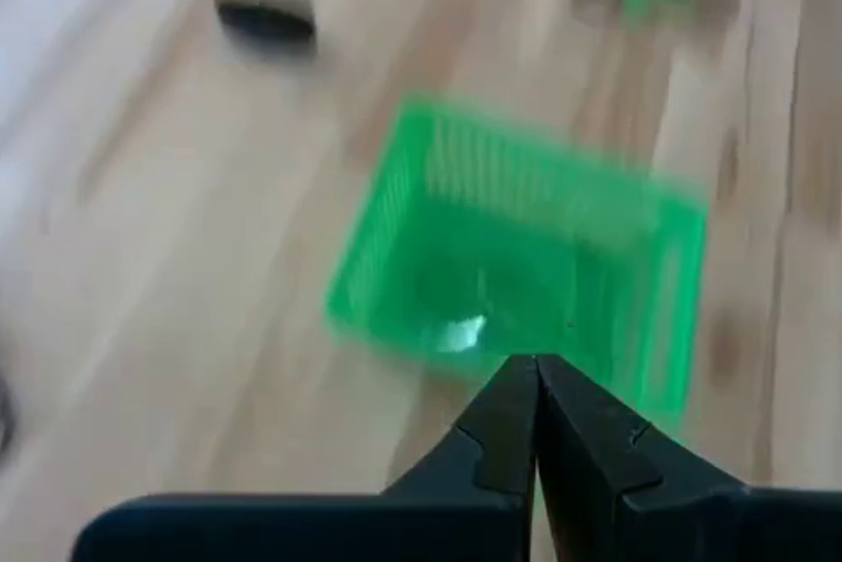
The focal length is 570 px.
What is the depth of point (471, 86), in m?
0.34
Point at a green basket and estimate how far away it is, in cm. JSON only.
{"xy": [519, 288], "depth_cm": 29.3}
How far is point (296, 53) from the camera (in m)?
0.32
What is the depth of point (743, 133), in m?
0.37
